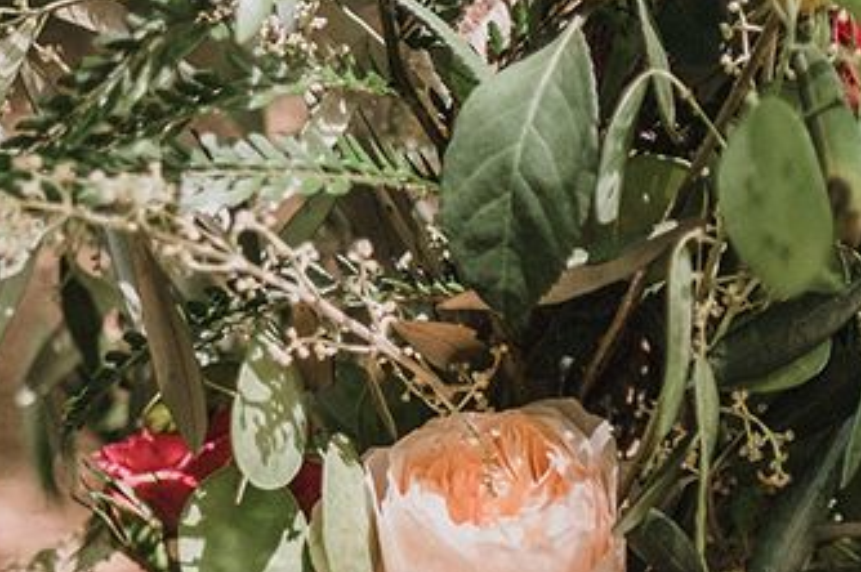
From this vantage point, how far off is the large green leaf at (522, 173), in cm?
61.2 centimetres from the camera.
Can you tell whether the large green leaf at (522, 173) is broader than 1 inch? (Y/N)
Y
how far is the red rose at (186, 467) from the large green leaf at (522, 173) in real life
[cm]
16.5 centimetres or so.
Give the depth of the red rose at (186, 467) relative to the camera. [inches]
Its depth is about 27.8 inches.
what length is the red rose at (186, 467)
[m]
Looks like 0.066 metres.
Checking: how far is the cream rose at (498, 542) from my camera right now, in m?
The cream rose at (498, 542) sits about 0.636 metres away.
